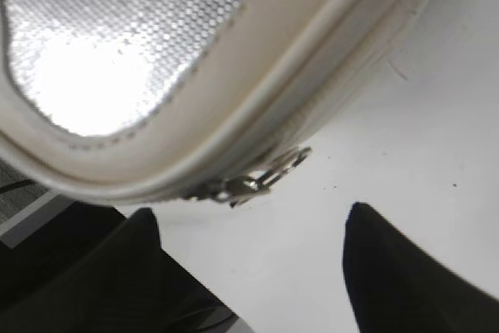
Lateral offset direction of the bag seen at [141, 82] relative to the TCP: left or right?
left
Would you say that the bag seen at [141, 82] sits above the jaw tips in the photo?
yes
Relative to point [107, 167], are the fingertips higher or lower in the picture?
lower
